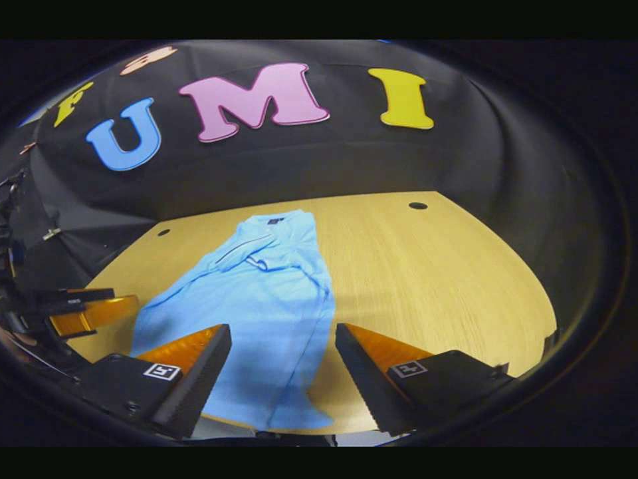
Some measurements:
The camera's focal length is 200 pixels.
Tell me the distance from the viewpoint to point [197, 338]. In cm, please.
Along the camera's viewing axis, point [197, 338] is 9.8 centimeters out.
Between point [361, 383] and point [205, 152], what's closest to the camera?
Between point [361, 383] and point [205, 152], the one closer to the camera is point [361, 383].
How far is it from point [236, 234] over to point [312, 177] in cm?
The estimated distance from point [312, 177] to point [236, 234] is 32.3 centimeters.
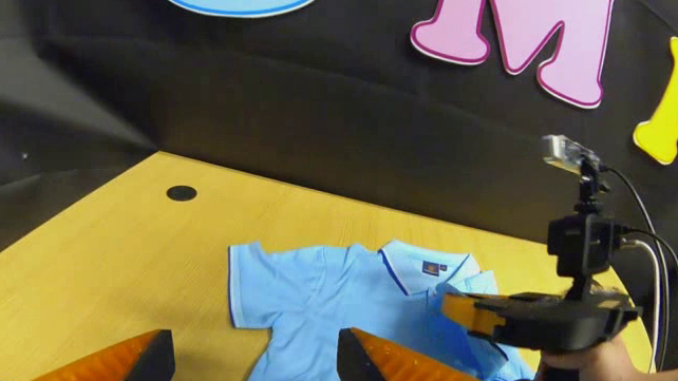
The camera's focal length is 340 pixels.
Tell me the distance from the viewpoint to point [82, 189]. In cm, please.
Along the camera's viewing axis, point [82, 189] is 56.1 centimeters out.
Between point [214, 311] and point [443, 11], what's closest to the camera?
Between point [214, 311] and point [443, 11], the one closer to the camera is point [214, 311].
How far is it from point [443, 11] over to point [147, 74] in cm?
The estimated distance from point [147, 74] to point [443, 11] is 46.0 centimeters.
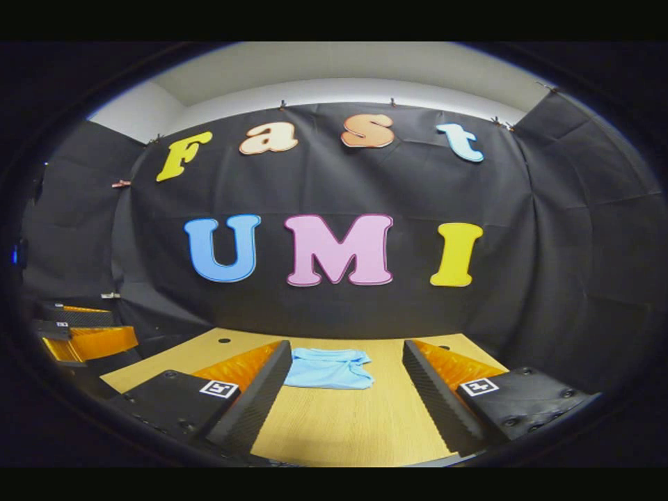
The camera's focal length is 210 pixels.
Tell me the distance from the viewpoint to point [360, 344]. In cm, please.
Along the camera's viewing axis, point [360, 344] is 74.3 centimeters out.
Between point [378, 177] and point [440, 367], what's closest to the camera?
Between point [378, 177] and point [440, 367], the one closer to the camera is point [440, 367].
How far is it from point [440, 367] over to point [360, 344] in cm?
The estimated distance from point [360, 344] to point [440, 367] is 74.0 centimeters.
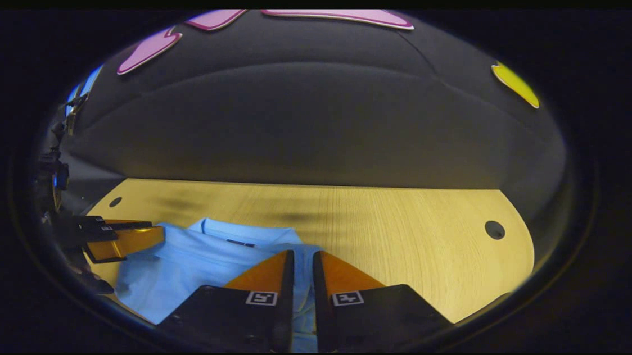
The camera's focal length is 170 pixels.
Tell me the distance from the viewpoint to point [348, 296]. In cm, please.
Along the camera's viewing axis, point [348, 296] is 6.3 centimeters out.
Between point [287, 213] and point [425, 259], what's closest to the camera?
Between point [287, 213] and point [425, 259], the one closer to the camera is point [425, 259].
How far is it from point [304, 199] over to point [287, 213] in cm?
The estimated distance from point [287, 213] to point [304, 199] is 4.6 centimeters.
